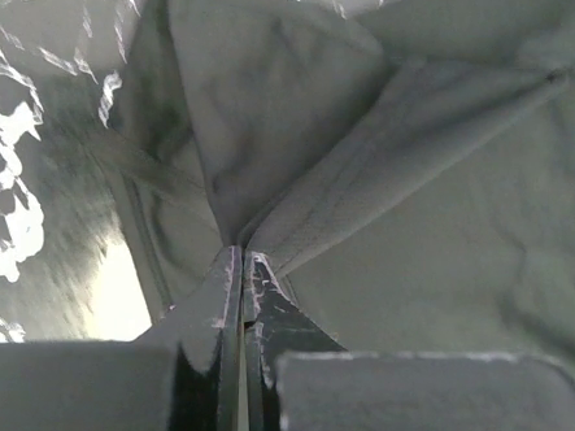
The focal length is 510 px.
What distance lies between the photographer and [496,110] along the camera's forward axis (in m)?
0.259

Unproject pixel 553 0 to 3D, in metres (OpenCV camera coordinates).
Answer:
(0.138, -0.112, 0.267)

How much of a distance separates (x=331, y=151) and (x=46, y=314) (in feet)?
0.548

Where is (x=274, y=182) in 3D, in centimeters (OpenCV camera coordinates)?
(-0.7, -1.7, 25.5)

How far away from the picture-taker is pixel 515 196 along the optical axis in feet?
0.905

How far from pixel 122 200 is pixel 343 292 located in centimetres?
12.3

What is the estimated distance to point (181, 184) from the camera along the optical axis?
0.824 feet

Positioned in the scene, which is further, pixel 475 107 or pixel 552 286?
pixel 552 286

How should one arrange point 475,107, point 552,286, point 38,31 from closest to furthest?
point 38,31 → point 475,107 → point 552,286

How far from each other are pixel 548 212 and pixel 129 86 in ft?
0.750

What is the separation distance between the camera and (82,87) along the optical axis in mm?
241

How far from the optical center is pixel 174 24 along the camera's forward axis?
0.799ft

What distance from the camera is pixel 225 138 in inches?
9.88

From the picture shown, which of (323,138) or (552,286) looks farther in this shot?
(552,286)

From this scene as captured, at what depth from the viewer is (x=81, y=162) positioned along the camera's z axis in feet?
0.804

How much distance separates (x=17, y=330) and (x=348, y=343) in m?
0.171

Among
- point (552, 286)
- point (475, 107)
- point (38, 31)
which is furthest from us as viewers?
point (552, 286)

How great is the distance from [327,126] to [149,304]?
12.9cm

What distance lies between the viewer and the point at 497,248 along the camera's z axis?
27.7 cm

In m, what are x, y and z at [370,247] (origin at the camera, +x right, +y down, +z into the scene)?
(0.043, 0.016, 0.268)

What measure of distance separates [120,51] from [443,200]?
0.596 ft

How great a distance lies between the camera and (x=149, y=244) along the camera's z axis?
25.4cm

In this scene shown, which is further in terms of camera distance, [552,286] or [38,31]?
[552,286]
